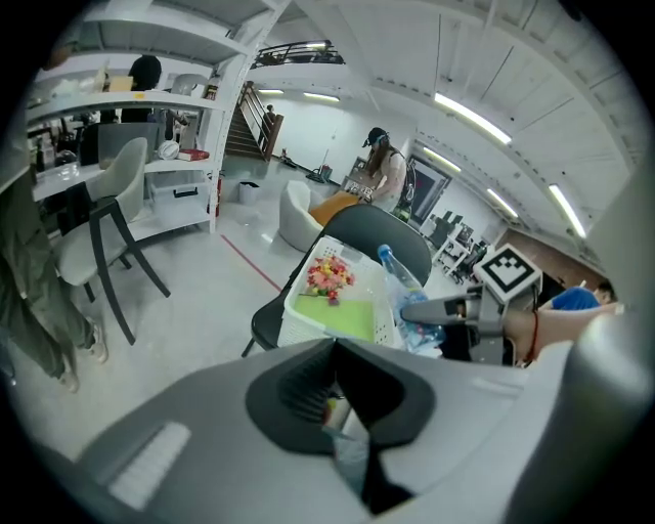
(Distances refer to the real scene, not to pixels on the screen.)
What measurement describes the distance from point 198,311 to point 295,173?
4.121 metres

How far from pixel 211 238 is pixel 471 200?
7274 millimetres

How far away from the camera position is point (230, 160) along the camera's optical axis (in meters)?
2.628

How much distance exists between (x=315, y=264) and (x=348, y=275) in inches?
4.49

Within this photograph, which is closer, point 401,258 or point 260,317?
point 260,317

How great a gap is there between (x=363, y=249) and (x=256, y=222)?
1.426 meters

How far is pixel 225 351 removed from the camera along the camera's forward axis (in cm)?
60.8

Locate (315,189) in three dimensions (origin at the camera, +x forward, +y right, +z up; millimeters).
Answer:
(3240, -380, 1611)

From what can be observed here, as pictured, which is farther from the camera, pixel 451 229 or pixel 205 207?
pixel 451 229

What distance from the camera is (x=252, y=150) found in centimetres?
328.6

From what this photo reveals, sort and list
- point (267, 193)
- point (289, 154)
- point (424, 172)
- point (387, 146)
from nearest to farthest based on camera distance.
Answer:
point (387, 146), point (267, 193), point (289, 154), point (424, 172)

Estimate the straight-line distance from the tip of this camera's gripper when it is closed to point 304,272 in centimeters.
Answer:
29.2

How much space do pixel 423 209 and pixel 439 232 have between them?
10.956 ft

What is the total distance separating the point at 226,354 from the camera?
0.600 metres

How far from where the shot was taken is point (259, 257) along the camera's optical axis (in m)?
1.201

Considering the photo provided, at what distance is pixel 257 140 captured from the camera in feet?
10.880

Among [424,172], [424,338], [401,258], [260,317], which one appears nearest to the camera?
[424,338]

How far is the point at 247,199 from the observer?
171.1cm

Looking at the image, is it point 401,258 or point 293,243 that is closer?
point 401,258

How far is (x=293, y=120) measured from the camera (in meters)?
3.806

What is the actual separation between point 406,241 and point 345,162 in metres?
4.263

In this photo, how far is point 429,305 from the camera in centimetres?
17.5

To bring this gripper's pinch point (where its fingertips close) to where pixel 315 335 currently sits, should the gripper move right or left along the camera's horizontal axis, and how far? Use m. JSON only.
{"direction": "left", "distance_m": 0.043}

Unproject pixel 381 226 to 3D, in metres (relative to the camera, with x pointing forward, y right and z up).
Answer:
(0.559, 0.182, 0.133)

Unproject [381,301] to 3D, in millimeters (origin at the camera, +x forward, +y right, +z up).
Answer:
(446, 145, -118)

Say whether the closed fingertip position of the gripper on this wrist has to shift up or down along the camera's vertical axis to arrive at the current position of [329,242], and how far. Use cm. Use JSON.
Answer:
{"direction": "up", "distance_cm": 12.6}

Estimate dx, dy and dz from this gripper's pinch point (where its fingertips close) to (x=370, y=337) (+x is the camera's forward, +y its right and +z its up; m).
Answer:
(0.262, 0.091, -0.141)
